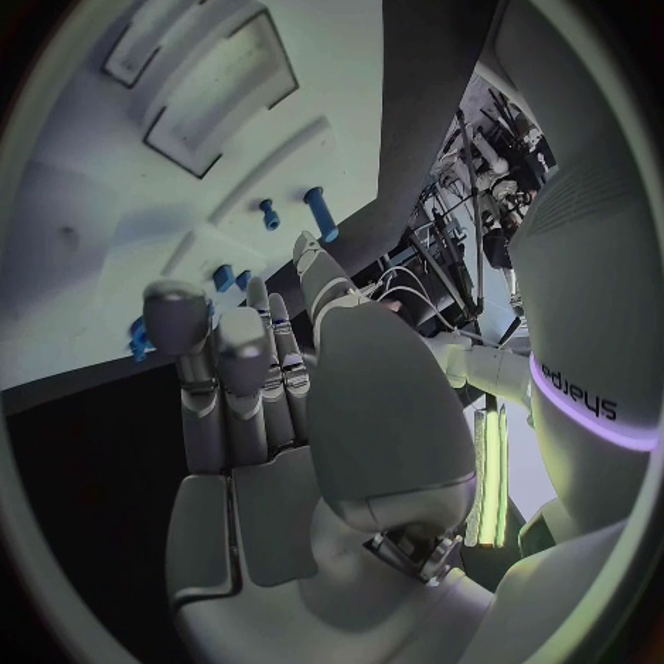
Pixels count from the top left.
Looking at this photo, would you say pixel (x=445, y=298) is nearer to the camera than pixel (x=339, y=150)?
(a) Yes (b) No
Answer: b
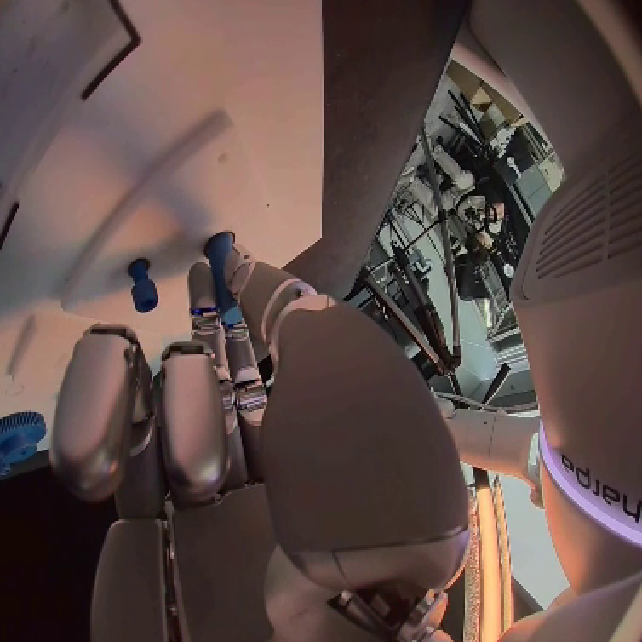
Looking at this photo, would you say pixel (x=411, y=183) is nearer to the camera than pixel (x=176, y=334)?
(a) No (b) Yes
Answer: a
